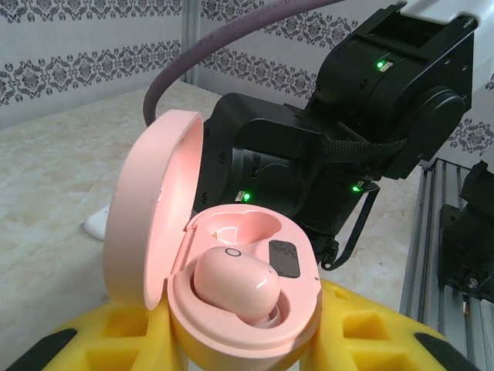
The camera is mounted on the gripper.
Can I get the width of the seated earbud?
14 millimetres or so.
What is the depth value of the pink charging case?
I'd estimate 72 millimetres.
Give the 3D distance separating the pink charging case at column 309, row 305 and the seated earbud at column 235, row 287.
19 millimetres or so.
